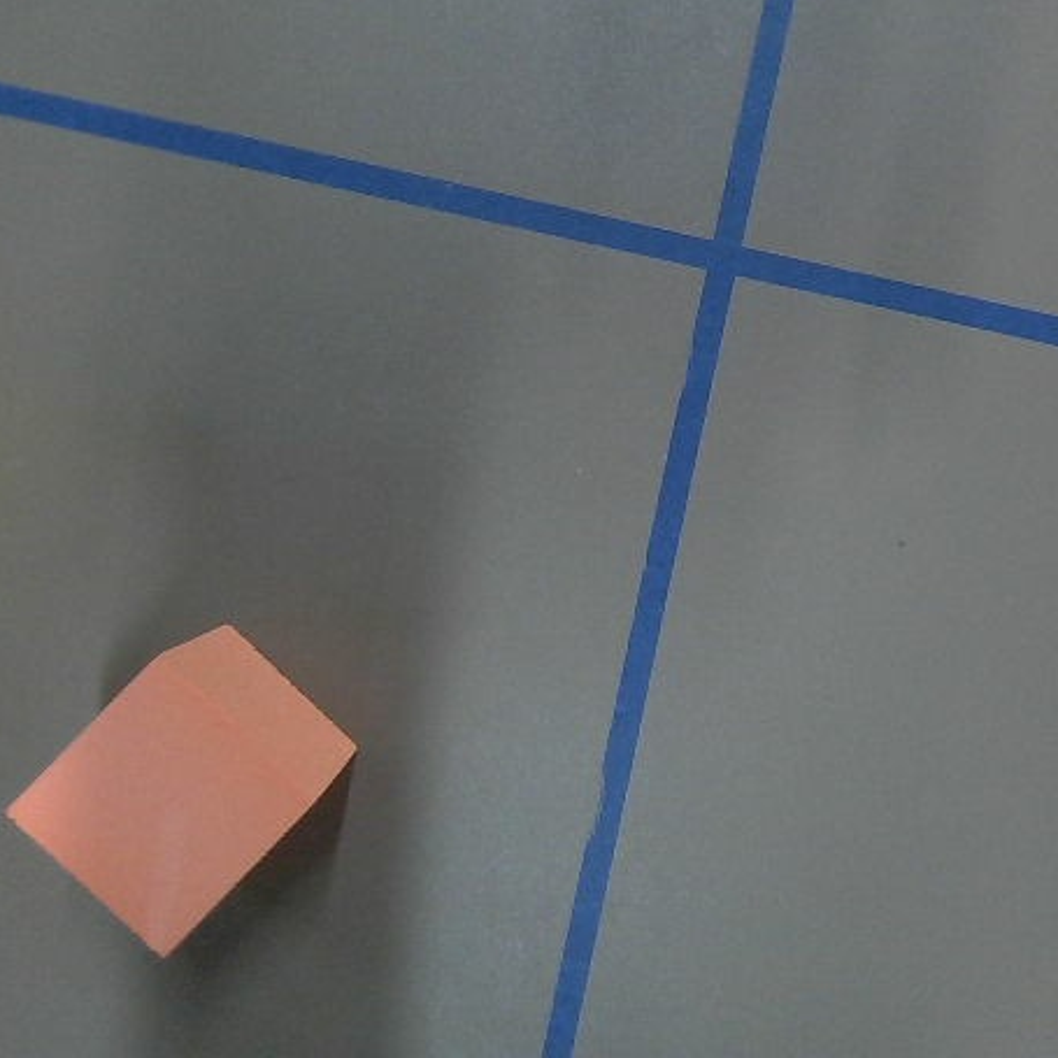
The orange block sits 273 millimetres from the camera.
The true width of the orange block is 56 millimetres.
